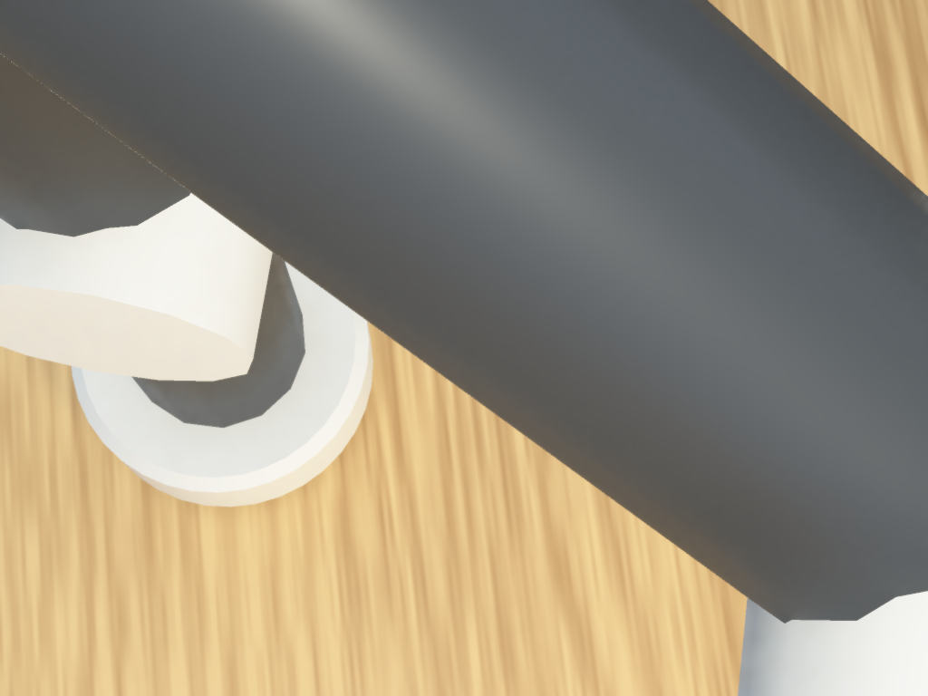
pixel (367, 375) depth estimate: 530 mm
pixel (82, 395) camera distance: 518 mm
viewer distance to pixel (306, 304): 524 mm
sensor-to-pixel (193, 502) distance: 538 mm
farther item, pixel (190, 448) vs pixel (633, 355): Pixel (190, 448)
